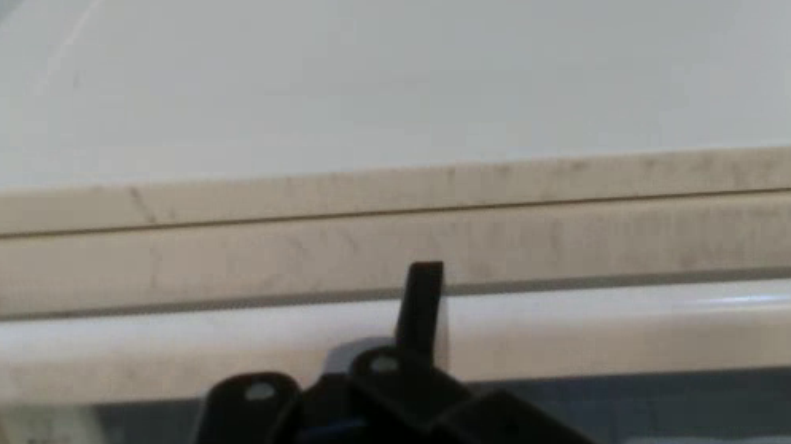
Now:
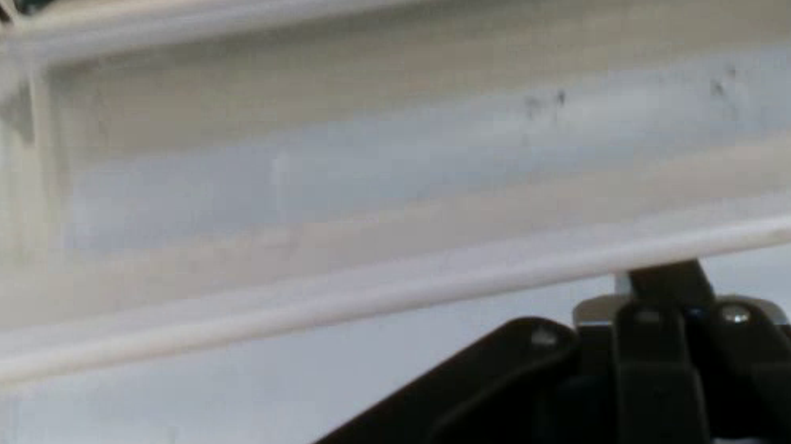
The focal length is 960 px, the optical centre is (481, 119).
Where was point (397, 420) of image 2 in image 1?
on the gripper
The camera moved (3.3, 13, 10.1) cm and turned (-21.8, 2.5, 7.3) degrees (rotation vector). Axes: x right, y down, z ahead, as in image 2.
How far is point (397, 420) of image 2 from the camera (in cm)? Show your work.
Same point in image 1: it moves with the camera, so can't triangulate
Depth by eye ~ 11.6 cm
